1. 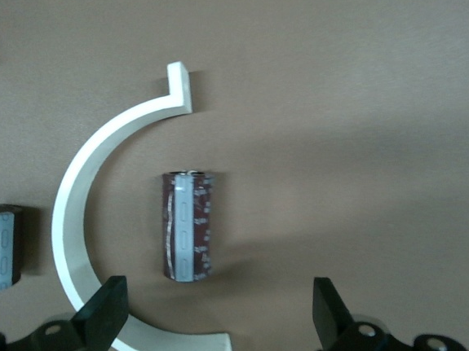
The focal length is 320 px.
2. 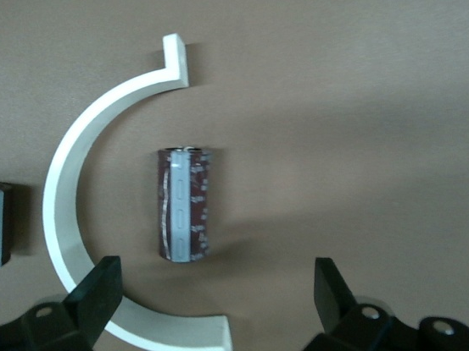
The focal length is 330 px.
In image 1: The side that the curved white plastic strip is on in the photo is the left.
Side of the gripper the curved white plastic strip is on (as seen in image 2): left
